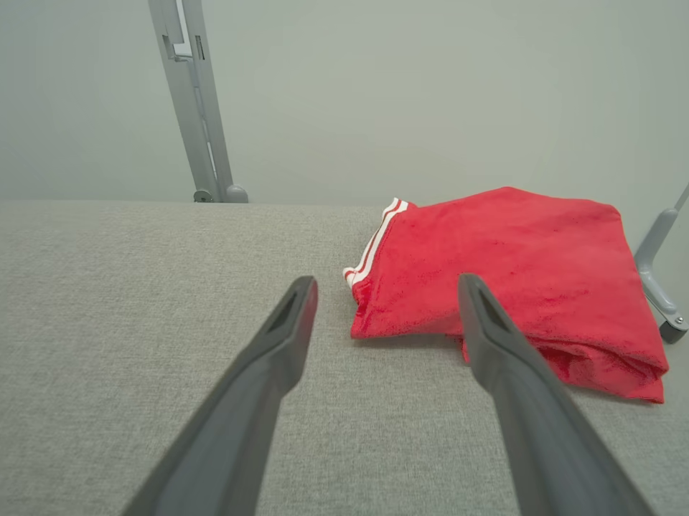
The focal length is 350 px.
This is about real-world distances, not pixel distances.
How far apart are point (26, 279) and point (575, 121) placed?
0.750 meters

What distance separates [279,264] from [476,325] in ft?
0.791

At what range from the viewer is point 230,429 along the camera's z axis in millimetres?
66

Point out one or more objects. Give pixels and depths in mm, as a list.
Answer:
- garment [511, 279]: 230 mm

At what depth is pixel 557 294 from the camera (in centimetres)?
22.0

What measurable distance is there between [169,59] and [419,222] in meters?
0.492

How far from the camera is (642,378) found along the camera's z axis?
214mm

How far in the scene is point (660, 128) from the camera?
1.857 ft

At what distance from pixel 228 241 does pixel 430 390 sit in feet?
0.723

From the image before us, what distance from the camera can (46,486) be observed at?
0.594 feet

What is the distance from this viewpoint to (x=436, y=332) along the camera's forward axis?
0.771 ft

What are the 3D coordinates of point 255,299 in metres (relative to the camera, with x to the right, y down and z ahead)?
(-0.068, 0.033, 0.278)

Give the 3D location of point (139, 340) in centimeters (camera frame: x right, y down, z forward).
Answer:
(-13.7, 5.6, 24.7)

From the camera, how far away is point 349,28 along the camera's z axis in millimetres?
512

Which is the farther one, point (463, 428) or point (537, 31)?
point (537, 31)

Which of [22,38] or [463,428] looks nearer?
[463,428]

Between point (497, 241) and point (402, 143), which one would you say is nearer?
point (497, 241)

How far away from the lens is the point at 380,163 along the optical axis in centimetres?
63.8
